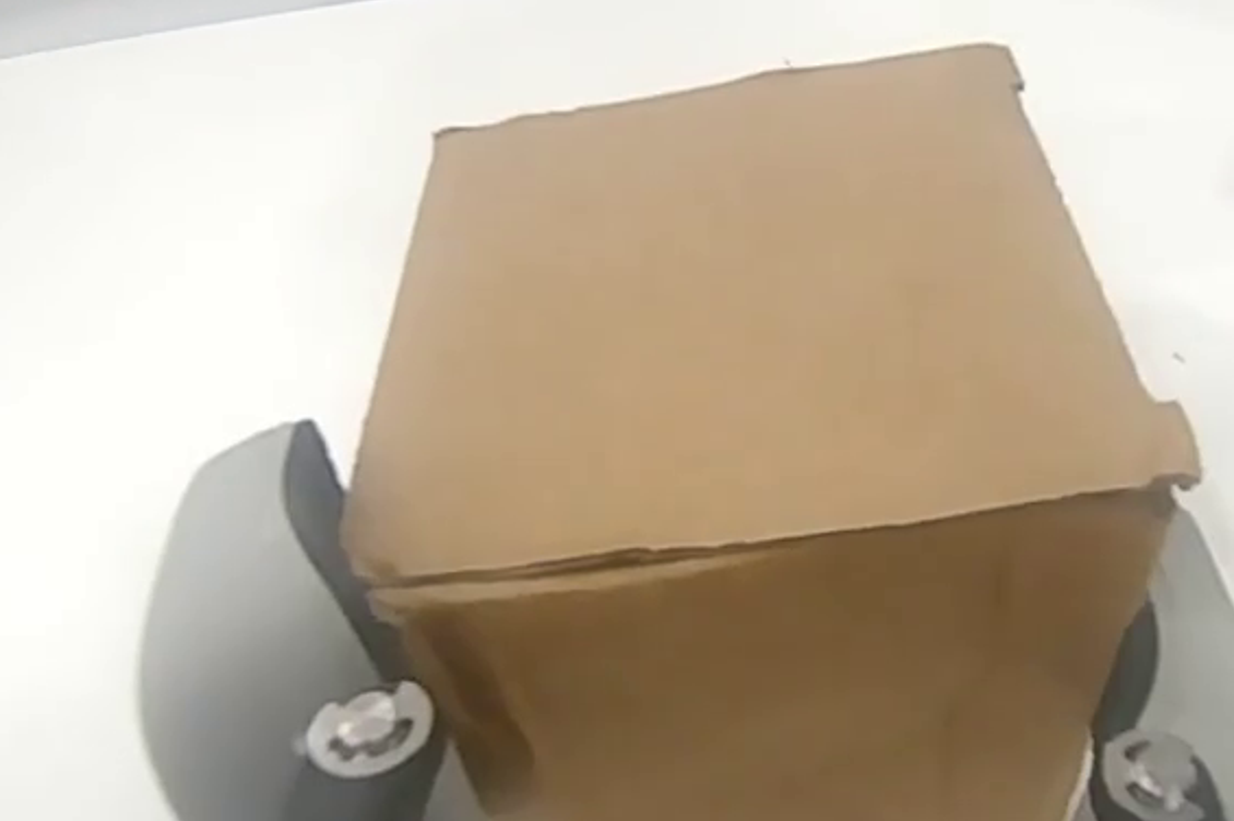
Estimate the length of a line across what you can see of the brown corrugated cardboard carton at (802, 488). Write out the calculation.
True span: about 7.5 cm
Endpoints: (358, 568), (1184, 420)
Apparent span = sqrt((1184 - 358)^2 + (568 - 420)^2) = 839 px
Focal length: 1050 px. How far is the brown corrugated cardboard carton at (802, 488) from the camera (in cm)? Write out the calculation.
Distance = focal length * true span / apparent span = 1050 * 7.5 / 839 = 9.4 cm
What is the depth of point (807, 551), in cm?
9.3
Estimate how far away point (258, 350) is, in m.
0.255
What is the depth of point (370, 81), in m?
0.354
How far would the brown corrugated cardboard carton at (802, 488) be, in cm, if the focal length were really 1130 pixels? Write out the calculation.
Distance = focal length * true span / apparent span = 1130 * 7.5 / 839 = 10.1 cm
